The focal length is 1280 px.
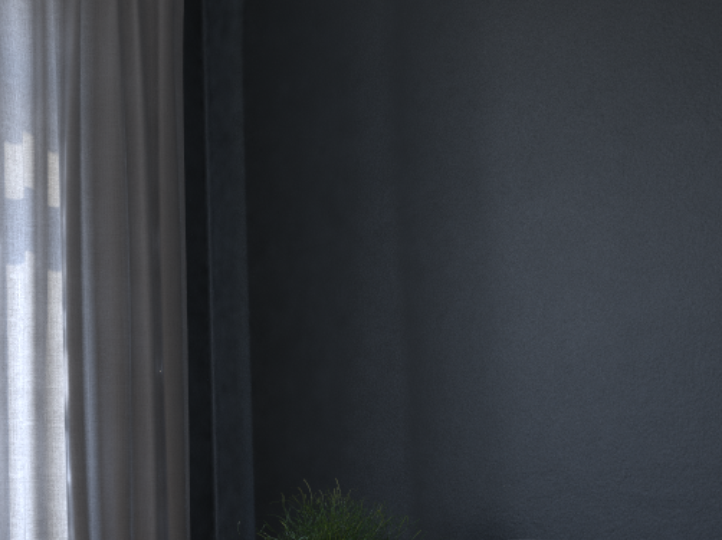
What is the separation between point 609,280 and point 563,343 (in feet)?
0.67

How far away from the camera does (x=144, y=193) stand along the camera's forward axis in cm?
390

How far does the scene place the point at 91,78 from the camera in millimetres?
3891

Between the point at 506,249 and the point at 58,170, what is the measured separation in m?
1.31

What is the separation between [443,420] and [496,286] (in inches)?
16.0

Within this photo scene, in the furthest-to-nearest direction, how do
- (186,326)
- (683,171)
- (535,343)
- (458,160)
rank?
(186,326) > (458,160) > (535,343) > (683,171)

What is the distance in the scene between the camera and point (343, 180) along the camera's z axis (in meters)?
3.97

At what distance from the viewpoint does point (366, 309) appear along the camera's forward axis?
12.6ft

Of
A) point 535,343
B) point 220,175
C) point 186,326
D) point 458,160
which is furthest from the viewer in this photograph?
point 220,175

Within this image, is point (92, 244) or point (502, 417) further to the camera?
point (92, 244)

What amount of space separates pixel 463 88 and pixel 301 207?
2.28ft

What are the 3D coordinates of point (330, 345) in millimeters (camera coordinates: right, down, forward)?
(-96, 233, 3933)

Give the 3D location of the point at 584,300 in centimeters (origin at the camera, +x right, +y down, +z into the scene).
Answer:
(57, 8, 334)

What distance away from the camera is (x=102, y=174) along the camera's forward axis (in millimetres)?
3845

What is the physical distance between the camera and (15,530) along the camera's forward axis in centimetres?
340

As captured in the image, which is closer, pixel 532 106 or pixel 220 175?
pixel 532 106

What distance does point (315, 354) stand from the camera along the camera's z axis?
3.97m

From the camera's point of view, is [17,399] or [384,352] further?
[384,352]

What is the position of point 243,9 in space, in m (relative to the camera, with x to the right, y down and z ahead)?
(-0.40, -0.88, 4.37)

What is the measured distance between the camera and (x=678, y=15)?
128 inches

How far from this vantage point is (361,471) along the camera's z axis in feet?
12.4

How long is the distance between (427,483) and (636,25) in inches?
53.0

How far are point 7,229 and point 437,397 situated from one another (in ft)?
4.28
